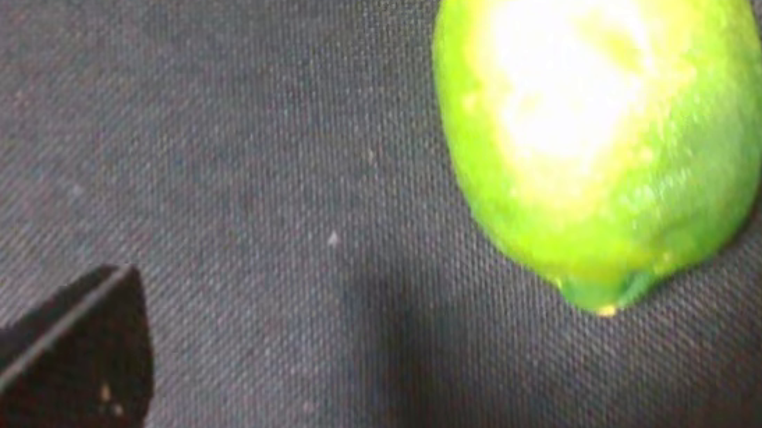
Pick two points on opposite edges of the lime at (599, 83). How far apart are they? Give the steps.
Physical size ≈ 5.9 cm
Opposite edges: (440, 115), (761, 51)
Apparent size = sqrt((761 - 440)^2 + (115 - 51)^2) = 327 px
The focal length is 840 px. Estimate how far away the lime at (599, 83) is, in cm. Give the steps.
Depth = focal length * physical size / apparent size = 840 * 5.9 / 327 = 15.2 cm
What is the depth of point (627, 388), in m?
0.193
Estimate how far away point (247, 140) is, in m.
0.201
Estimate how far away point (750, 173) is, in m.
0.149
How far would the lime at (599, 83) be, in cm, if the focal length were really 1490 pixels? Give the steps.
Depth = focal length * physical size / apparent size = 1490 * 5.9 / 327 = 26.9 cm
